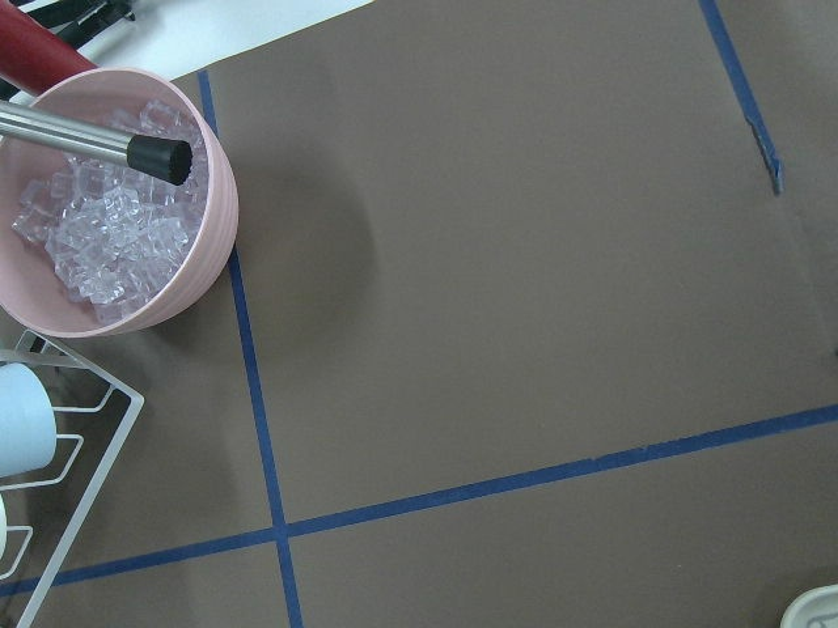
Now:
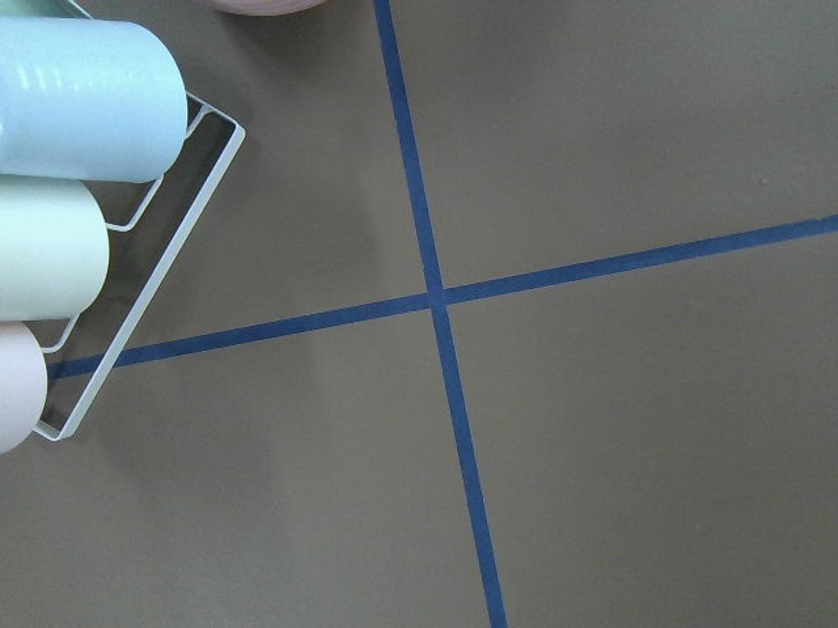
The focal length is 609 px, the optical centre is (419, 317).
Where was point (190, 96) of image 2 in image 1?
[105, 378]
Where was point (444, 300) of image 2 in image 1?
[286, 533]
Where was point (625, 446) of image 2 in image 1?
out of view
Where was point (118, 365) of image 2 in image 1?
[55, 585]
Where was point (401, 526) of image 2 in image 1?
out of view
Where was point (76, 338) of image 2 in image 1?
[27, 563]
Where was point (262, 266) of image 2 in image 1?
[153, 505]
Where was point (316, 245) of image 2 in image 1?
[191, 487]
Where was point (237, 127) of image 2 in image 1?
[134, 399]
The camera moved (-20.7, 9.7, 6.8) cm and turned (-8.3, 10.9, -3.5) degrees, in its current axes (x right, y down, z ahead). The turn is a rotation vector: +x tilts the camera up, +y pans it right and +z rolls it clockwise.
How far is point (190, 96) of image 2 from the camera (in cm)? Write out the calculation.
In image 1: (105, 378)
Lens distortion: small
Without the rotation = (105, 378) rotated by (8.3, -10.9, 3.5) degrees = (-60, 266)
Shift in x = -60 - 190 = -250 px
Pixels from centre = -60 - 419 = -479 px
Depth = (focal length * move right - pixels from centre * move ahead) / shift = (609 * (-20.7) - (-479) * 6.8) / (-250) = (-12606.3 - (-3257.2)) / (-250) = -9349.1 / (-250) = 37.4 cm
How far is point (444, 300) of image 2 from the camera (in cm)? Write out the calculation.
In image 1: (286, 533)
Lens distortion: small
Without the rotation = (286, 533) rotated by (8.3, -10.9, 3.5) degrees = (155, 436)
Shift in x = 155 - 444 = -289 px
Pixels from centre = 155 - 419 = -264 px
Depth = (focal length * move right - pixels from centre * move ahead) / shift = (609 * (-20.7) - (-264) * 6.8) / (-289) = (-12606.3 - (-1795.2)) / (-289) = -10811.1 / (-289) = 37.4 cm
